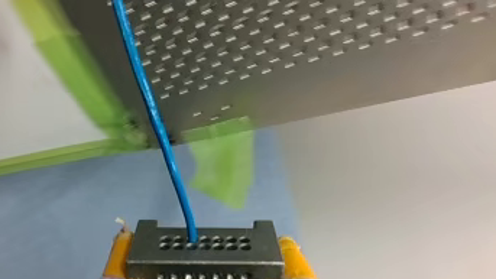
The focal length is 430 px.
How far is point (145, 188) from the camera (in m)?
0.638
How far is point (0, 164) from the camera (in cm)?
55.1
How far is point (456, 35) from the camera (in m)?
0.339
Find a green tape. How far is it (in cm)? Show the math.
Location: (220, 140)
Opposite edges: (216, 122), (229, 205)
Size in pixels = √((229 - 216)² + (205 - 122)²) = 84 px
Actual size ≈ 8.6 cm
Depth = focal length × actual size / size in pixels = 430 × 8.6 / 84 = 44.0 cm
